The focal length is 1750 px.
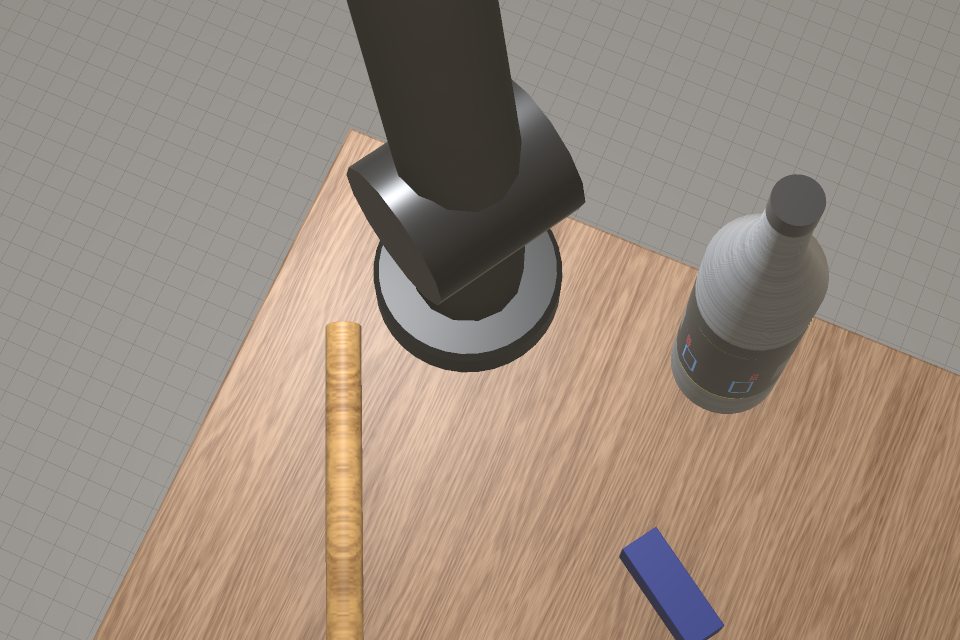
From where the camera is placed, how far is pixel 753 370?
1.113 metres

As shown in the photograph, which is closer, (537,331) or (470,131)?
(470,131)

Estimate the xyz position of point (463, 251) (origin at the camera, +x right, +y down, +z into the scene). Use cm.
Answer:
(-1.0, -4.0, 103.1)

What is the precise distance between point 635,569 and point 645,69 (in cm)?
101.0

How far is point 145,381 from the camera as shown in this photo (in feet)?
6.338

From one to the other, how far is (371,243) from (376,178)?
0.229 meters

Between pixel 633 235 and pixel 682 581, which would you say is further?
pixel 633 235

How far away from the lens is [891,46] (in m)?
2.057

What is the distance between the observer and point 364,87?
2.042 meters

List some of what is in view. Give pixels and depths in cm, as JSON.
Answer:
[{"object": "block", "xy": [670, 588], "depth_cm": 114.6}]

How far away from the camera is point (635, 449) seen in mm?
1207

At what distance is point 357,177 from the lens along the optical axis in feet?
3.440

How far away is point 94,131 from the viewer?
2026 mm

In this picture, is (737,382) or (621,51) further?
(621,51)

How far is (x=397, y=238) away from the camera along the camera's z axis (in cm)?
105.4

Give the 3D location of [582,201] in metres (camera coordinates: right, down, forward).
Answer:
(0.063, -0.072, 1.068)

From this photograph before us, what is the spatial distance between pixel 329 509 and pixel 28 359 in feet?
2.852

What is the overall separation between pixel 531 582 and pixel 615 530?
67 mm
